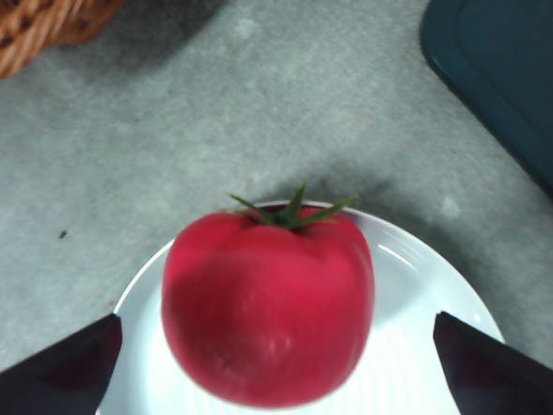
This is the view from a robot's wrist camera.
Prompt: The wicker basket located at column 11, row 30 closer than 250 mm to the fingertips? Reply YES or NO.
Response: YES

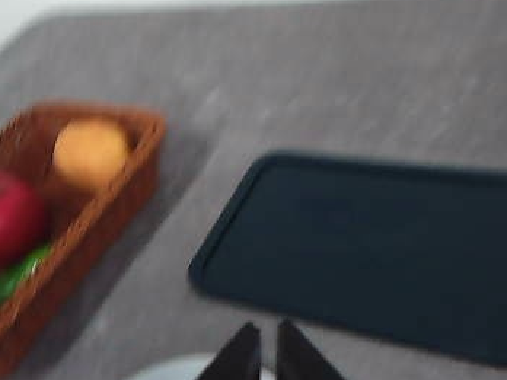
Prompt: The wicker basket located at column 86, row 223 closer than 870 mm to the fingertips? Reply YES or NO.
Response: YES

